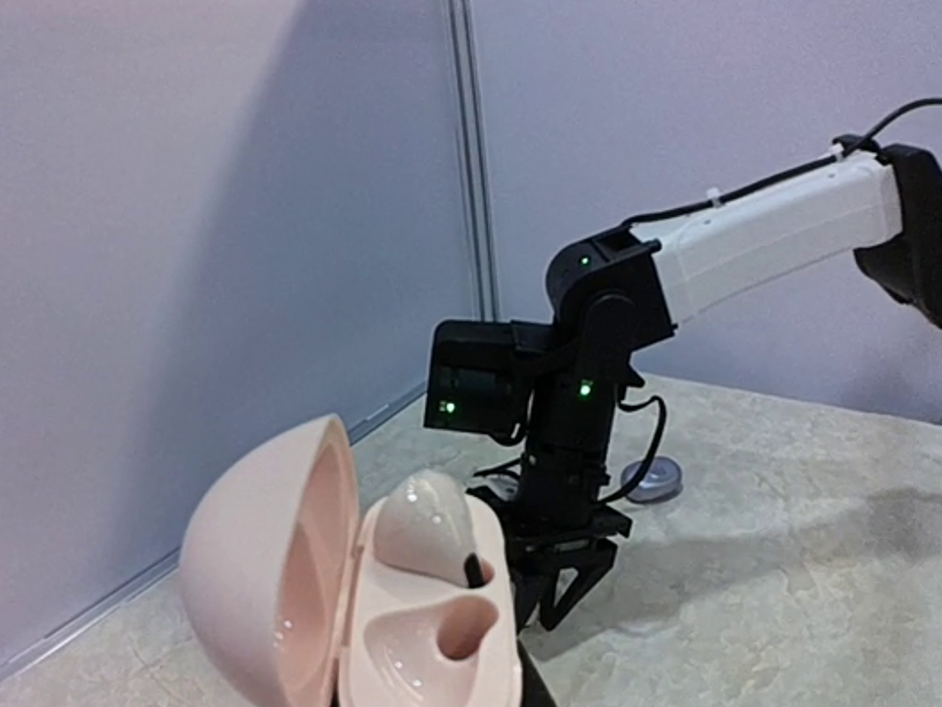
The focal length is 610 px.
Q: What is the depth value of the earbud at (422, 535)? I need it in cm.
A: Roughly 7.7 centimetres from the viewpoint.
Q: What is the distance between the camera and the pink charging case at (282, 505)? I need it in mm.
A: Estimated at 65 millimetres.
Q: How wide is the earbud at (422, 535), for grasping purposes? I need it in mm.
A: That'd be about 13 millimetres.
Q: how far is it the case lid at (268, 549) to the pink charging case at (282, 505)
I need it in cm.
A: Estimated: 0.6 centimetres.
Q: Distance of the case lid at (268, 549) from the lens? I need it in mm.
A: That's 60 millimetres.
